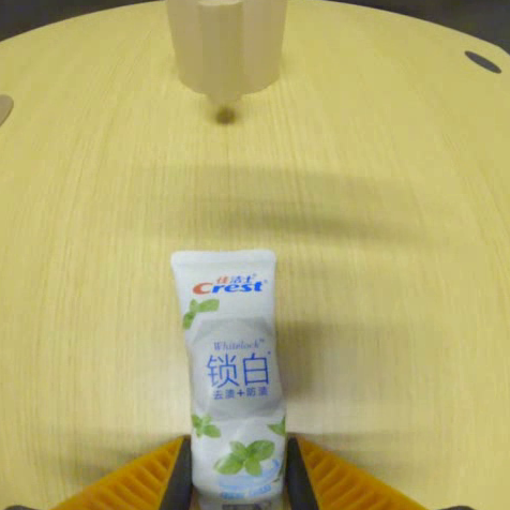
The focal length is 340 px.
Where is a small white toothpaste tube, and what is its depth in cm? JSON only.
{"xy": [224, 439], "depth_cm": 11.6}
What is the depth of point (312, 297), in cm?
15.8
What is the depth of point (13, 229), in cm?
16.6
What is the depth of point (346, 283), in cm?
16.0
